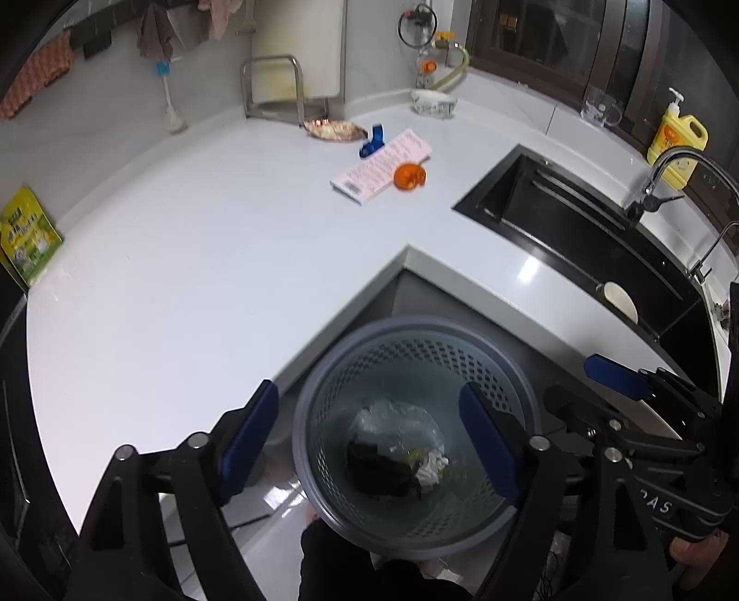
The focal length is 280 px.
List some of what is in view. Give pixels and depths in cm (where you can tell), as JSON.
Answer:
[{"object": "green packet", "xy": [28, 236]}, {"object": "pink paper slip", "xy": [378, 169], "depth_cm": 35.6}, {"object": "orange peel", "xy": [408, 176], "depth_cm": 33.4}, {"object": "black sink", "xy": [586, 231], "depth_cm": 51.0}, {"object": "black cloth", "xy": [376, 472], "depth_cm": 39.8}, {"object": "tap", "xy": [653, 203]}]

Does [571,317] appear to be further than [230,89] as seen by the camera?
No

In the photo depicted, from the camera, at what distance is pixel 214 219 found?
0.305 metres

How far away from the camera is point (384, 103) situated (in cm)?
56.8

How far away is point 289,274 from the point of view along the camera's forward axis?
26.0cm

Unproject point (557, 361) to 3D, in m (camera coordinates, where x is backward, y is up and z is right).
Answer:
(-0.254, -0.055, 0.203)

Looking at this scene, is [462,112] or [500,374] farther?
[462,112]

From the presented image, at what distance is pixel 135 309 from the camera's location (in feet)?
0.740

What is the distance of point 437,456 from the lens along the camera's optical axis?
1.459 ft

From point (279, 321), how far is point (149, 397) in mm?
139

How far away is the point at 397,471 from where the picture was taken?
0.397 metres

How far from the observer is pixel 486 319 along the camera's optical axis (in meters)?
0.305

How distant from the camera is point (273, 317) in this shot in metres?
0.233

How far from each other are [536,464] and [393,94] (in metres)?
0.784

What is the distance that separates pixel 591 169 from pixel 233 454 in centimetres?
82.4

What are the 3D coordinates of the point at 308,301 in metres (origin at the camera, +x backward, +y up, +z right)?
(-0.244, 0.008, -0.053)

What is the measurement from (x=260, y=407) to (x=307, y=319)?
0.147m

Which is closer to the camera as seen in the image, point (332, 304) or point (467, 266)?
point (332, 304)
